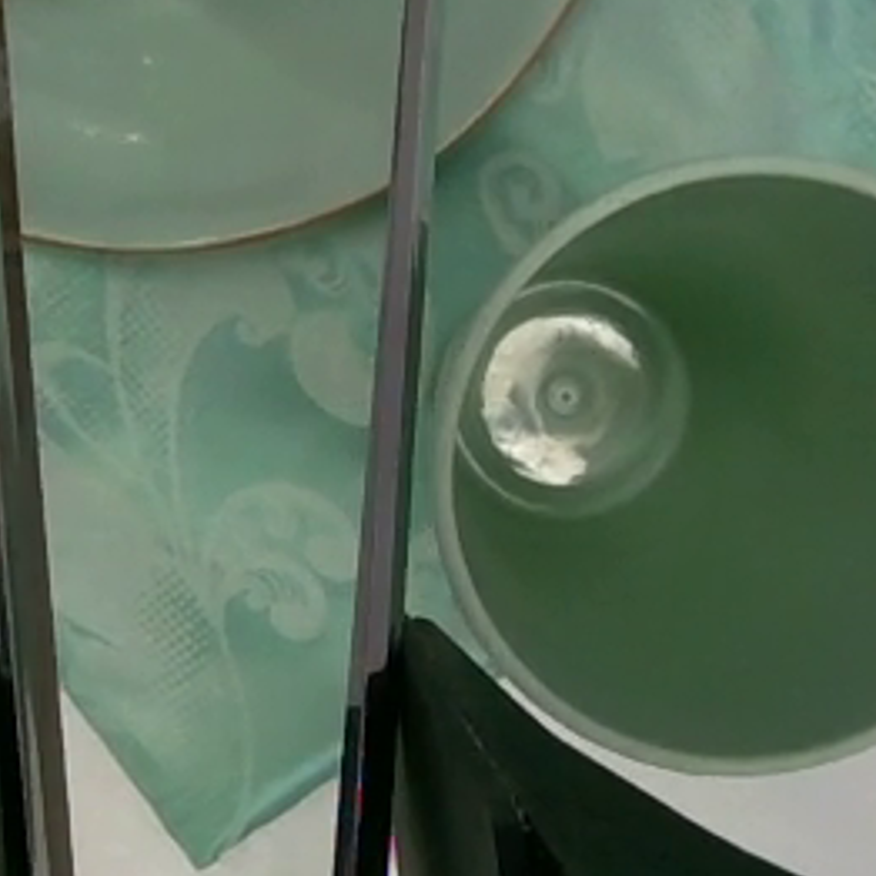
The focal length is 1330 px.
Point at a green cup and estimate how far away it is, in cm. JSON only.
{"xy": [747, 443], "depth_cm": 26.4}
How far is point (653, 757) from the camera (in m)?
0.19
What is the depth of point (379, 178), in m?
0.28
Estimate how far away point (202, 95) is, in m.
0.29
